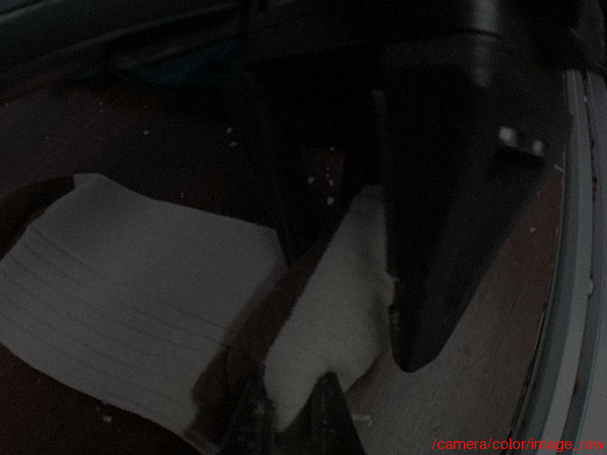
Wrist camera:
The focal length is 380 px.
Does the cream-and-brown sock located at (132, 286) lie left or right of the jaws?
Easy: left.
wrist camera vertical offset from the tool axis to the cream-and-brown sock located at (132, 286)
Move 0.5cm up.
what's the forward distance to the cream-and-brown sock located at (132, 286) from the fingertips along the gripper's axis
Approx. 3.6cm.
